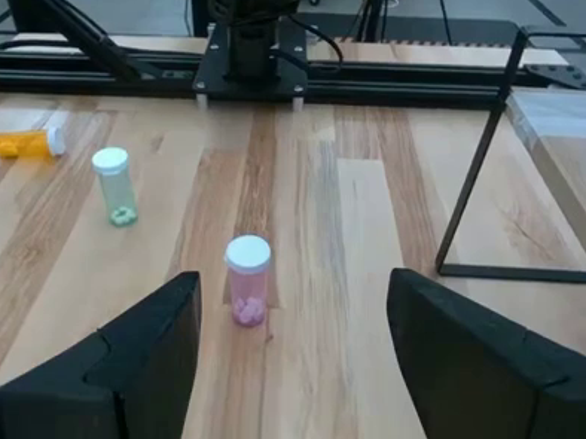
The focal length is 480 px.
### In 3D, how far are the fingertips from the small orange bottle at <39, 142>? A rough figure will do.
16 inches

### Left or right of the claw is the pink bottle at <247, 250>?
Left

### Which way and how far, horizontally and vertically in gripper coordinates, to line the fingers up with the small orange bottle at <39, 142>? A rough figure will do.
Left: 8 inches and down: 2 inches

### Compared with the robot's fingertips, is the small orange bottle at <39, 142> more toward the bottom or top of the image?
Top

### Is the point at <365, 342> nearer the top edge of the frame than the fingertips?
No

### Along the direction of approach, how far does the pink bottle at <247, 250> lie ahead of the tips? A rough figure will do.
6 inches

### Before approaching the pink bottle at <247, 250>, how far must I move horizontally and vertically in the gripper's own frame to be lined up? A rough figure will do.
Left: 1 inch and down: 3 inches

